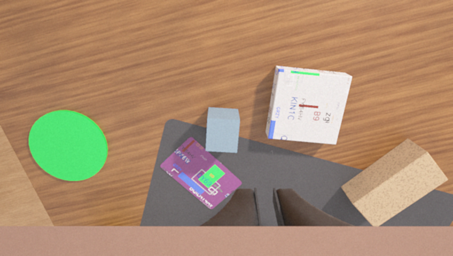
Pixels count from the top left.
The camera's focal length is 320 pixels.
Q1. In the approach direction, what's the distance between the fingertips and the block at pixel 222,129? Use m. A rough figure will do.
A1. 0.21 metres

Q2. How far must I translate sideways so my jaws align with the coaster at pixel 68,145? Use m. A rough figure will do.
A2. 0.20 metres left

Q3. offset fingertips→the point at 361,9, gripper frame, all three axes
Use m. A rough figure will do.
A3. 0.12 metres right / 0.06 metres up / 0.25 metres forward

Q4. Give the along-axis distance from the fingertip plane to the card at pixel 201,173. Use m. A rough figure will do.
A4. 0.25 metres

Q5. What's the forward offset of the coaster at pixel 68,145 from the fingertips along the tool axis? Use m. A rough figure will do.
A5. 0.24 metres

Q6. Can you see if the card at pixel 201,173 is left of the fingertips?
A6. yep

